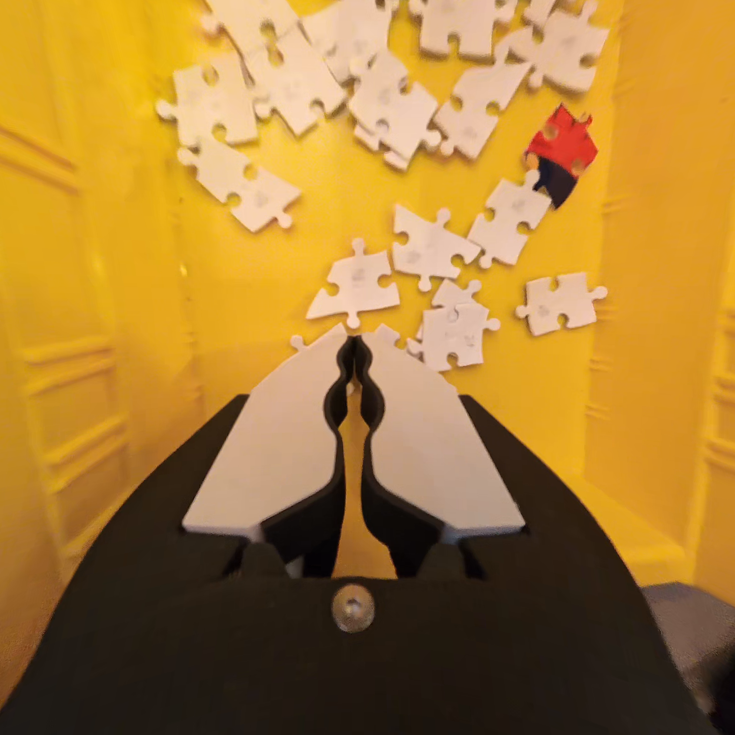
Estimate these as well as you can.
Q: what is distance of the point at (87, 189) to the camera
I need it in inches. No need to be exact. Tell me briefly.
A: Approximately 4 inches.
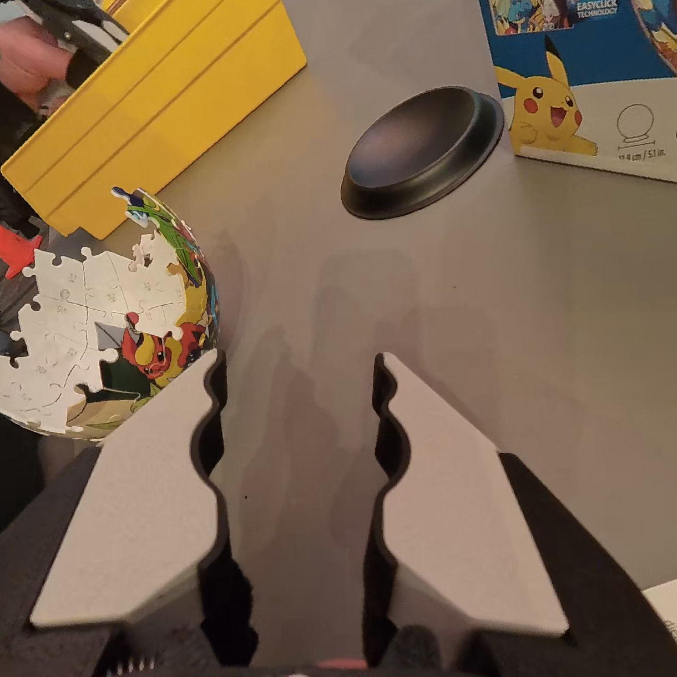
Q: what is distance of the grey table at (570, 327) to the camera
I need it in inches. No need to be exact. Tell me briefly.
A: Approximately 7 inches.
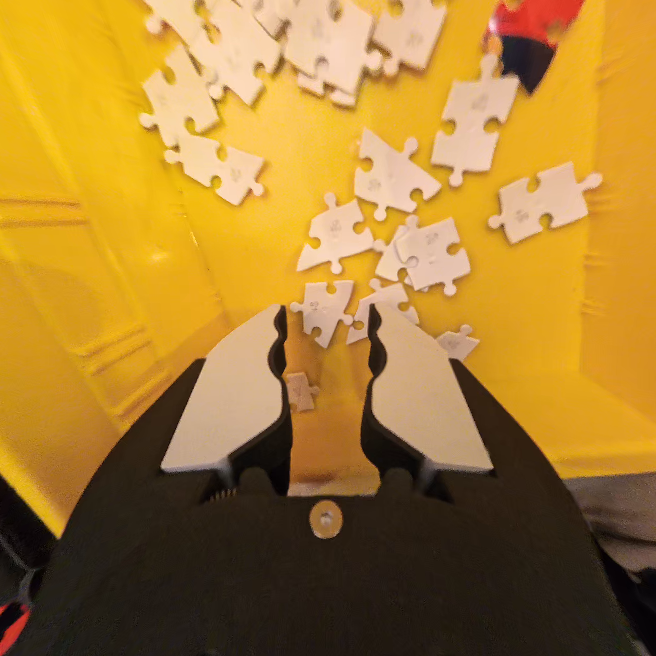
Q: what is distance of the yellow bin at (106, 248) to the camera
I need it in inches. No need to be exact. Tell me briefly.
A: Approximately 4 inches.
